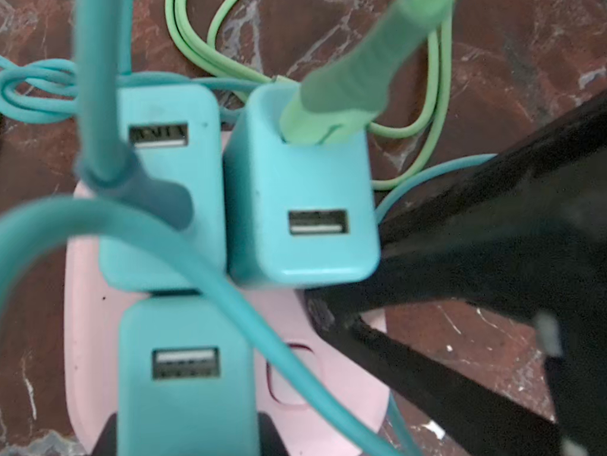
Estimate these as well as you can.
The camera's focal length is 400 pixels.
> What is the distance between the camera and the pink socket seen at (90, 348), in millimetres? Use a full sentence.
The camera sees the pink socket seen at (90, 348) at a depth of 106 mm.
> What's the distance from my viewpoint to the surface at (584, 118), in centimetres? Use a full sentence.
The range from the camera to the surface at (584, 118) is 11 cm.
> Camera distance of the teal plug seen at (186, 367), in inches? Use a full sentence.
Measured from the camera, the teal plug seen at (186, 367) is 3 in away.
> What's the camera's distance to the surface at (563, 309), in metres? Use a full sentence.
Measured from the camera, the surface at (563, 309) is 0.07 m away.
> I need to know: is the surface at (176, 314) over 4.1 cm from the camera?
yes
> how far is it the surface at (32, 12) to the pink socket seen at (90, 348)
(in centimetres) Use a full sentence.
The surface at (32, 12) and the pink socket seen at (90, 348) are 14 cm apart.
